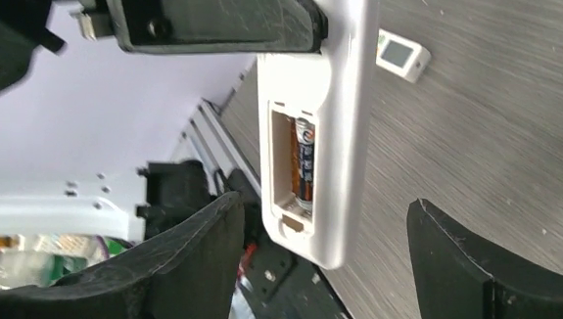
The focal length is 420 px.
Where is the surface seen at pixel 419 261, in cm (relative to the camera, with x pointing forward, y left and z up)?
(12.1, -4.1, -3.0)

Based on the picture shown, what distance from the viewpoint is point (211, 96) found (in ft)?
2.605

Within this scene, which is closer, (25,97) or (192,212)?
(192,212)

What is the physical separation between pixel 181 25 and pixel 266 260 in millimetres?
378

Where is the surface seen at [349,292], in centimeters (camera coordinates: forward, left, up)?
(40.6, -6.6, -12.9)

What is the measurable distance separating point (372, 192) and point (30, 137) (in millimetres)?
559

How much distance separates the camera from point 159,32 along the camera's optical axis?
0.171 metres

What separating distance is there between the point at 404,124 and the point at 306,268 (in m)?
0.185

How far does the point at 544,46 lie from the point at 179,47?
0.301 metres

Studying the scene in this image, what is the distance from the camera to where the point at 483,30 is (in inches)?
14.44

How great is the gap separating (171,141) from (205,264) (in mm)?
730

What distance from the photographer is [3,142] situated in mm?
691

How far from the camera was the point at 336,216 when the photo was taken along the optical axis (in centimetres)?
17.1

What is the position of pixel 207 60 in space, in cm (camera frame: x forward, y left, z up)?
(75.3, 12.6, 17.2)

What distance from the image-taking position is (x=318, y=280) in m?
0.440

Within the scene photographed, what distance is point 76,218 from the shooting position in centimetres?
42.6

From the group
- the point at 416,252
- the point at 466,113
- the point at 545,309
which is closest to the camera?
the point at 545,309

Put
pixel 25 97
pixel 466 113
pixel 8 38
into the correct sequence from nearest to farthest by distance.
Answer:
pixel 8 38 < pixel 466 113 < pixel 25 97

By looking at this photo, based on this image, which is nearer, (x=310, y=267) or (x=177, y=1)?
(x=177, y=1)

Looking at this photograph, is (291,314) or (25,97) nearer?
(291,314)

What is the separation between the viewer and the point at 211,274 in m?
0.111

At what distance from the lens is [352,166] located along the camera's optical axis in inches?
6.28

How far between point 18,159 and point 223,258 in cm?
70.9
